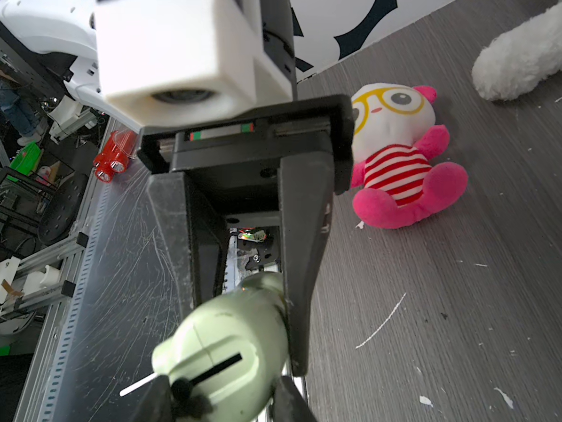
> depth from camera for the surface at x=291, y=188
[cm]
13.0 cm.
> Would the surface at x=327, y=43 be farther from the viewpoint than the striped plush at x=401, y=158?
Yep.
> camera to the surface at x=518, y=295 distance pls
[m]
0.339 m.
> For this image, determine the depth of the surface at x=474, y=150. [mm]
423 mm.
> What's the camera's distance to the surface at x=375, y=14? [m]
0.628 m.
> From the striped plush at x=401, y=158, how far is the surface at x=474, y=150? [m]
0.105 m.
